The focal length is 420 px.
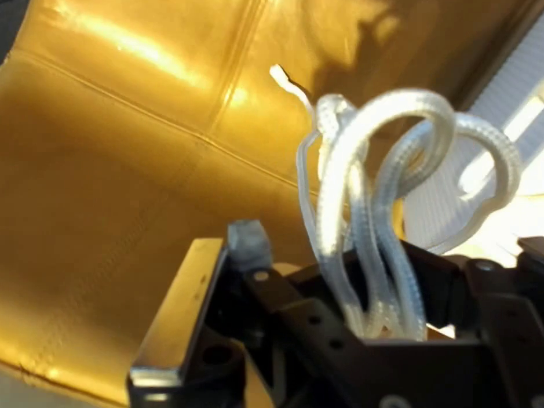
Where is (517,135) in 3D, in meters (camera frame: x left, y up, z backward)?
(-0.179, 0.050, -0.300)

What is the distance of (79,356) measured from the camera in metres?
0.29

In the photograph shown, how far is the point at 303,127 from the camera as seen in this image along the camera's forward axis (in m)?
0.44

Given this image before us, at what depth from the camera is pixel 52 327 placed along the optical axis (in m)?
0.29

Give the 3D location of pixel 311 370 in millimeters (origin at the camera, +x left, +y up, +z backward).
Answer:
(-8, -33, -85)

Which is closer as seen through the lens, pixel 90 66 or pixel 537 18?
pixel 537 18

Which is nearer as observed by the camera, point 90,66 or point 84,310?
point 84,310

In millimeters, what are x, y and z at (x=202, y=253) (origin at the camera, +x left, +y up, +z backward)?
(22, -16, -135)

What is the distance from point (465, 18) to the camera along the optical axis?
0.37m

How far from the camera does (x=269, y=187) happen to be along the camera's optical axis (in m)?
0.46

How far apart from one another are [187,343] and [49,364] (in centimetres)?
23.9

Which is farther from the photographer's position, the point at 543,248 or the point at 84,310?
the point at 84,310

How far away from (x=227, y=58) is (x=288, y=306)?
0.38 m

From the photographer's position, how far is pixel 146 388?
8.5 cm

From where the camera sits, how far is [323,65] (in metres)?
0.41

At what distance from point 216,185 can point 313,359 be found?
0.36m

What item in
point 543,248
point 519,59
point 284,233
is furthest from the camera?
point 284,233

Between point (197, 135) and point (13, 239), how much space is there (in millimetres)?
204

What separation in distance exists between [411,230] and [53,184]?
1.037ft

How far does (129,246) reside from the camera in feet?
1.16

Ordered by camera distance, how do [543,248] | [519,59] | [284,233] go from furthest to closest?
[284,233] > [519,59] > [543,248]

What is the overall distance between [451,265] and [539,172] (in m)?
0.34

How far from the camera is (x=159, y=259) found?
13.95 inches
